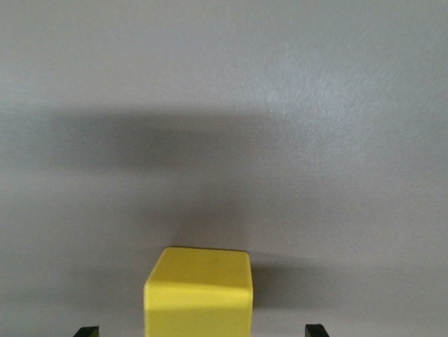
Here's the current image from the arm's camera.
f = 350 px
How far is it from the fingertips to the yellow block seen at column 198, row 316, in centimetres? 0.7 centimetres
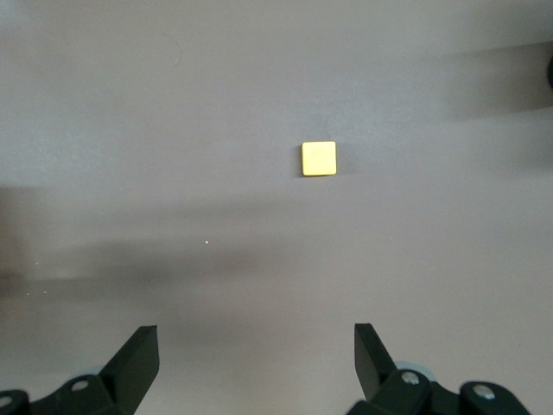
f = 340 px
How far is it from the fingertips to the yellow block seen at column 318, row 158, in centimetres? 37.2 centimetres
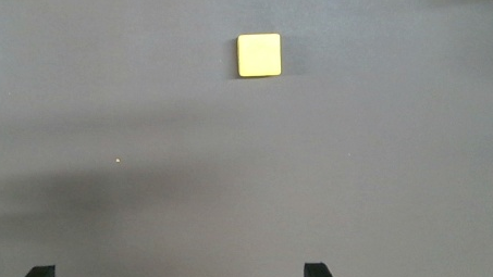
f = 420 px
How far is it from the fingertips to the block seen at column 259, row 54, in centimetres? 37.2 centimetres
